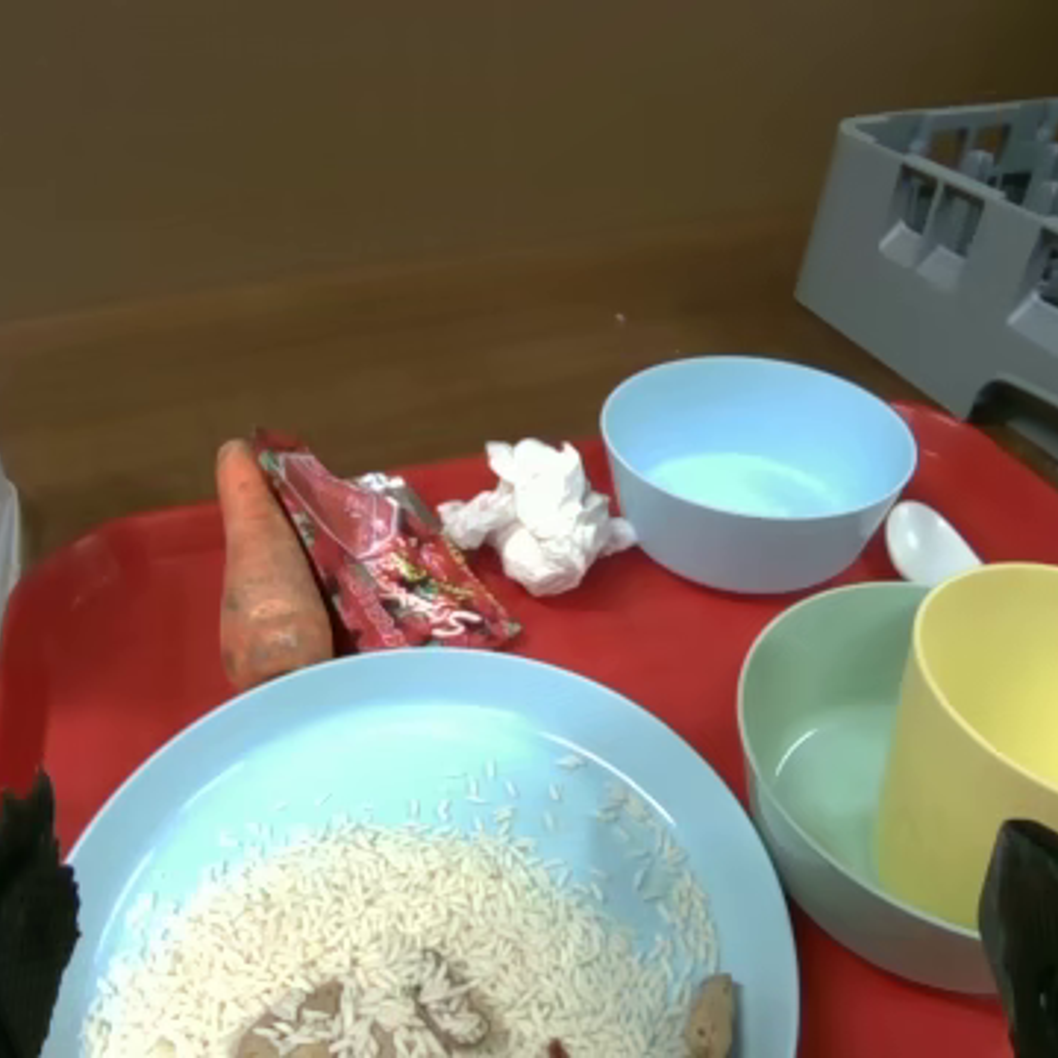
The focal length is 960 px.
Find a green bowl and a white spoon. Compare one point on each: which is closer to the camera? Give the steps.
Green bowl: pixel (824, 665), depth ≈ 29.7 cm
White spoon: pixel (915, 542), depth ≈ 37.2 cm
Depths: 29.7 < 37.2
Answer: green bowl
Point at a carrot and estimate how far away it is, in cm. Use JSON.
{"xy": [274, 618], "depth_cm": 30.0}
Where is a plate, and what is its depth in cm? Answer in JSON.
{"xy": [365, 736], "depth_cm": 29.6}
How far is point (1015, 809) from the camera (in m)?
0.194
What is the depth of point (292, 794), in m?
0.279
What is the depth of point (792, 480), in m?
0.416
